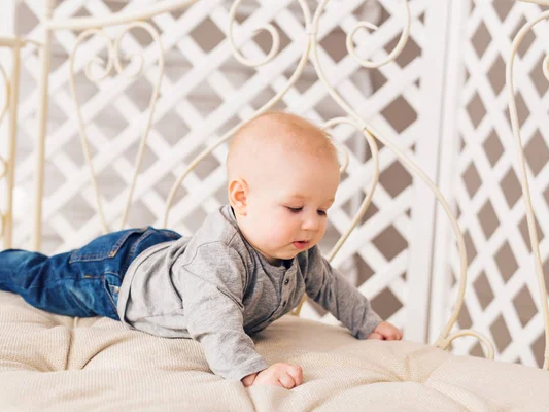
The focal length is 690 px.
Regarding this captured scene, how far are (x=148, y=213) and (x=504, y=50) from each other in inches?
51.2

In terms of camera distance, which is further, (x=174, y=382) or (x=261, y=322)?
(x=261, y=322)

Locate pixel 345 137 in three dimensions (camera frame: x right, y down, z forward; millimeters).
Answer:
(199, -192, 1935)

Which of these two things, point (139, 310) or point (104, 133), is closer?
point (139, 310)

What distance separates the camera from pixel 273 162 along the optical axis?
982 mm

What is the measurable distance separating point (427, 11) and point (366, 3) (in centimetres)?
65

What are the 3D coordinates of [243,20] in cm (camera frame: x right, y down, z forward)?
(-11, -64, 238)

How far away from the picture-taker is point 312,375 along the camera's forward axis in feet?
2.99

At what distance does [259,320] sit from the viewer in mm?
1073

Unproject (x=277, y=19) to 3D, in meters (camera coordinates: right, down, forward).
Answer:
(0.01, -0.53, 1.94)

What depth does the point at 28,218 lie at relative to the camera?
88.1 inches

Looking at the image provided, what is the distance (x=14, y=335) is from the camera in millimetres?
1003

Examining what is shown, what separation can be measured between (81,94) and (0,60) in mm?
285

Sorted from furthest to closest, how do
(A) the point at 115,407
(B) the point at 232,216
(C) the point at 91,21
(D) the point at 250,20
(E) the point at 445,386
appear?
(D) the point at 250,20 > (C) the point at 91,21 > (B) the point at 232,216 > (E) the point at 445,386 > (A) the point at 115,407

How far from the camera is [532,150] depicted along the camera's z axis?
6.99 feet

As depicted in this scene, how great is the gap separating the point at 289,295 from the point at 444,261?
79 centimetres

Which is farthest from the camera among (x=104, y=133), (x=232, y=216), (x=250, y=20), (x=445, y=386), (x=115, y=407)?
(x=104, y=133)

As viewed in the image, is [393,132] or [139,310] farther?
[393,132]

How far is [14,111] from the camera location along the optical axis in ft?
5.44

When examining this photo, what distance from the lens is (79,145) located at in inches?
93.6

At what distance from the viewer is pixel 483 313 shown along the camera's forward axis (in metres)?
1.80

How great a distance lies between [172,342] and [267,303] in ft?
0.50

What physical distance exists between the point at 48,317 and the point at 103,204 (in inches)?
39.6
